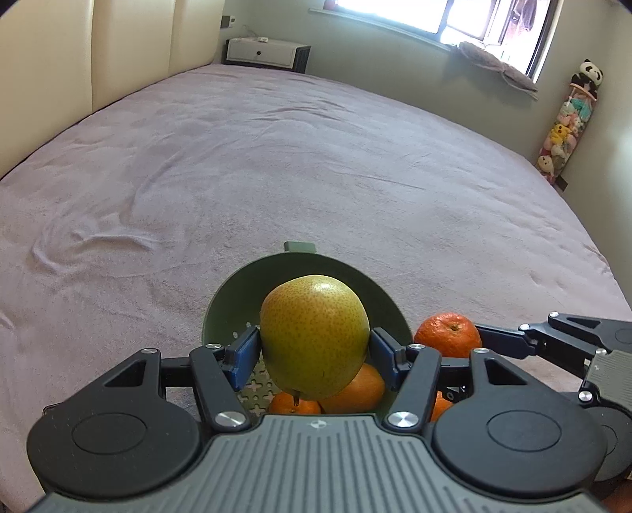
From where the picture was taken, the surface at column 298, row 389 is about 5 in away.
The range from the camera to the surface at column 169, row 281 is 13 in.
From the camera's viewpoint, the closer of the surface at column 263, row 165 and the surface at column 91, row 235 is the surface at column 91, row 235.
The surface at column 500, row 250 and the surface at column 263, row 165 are 21 in apart.
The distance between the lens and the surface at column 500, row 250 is 22 in.
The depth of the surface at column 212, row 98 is 33 in.
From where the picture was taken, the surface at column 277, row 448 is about 2 in away.
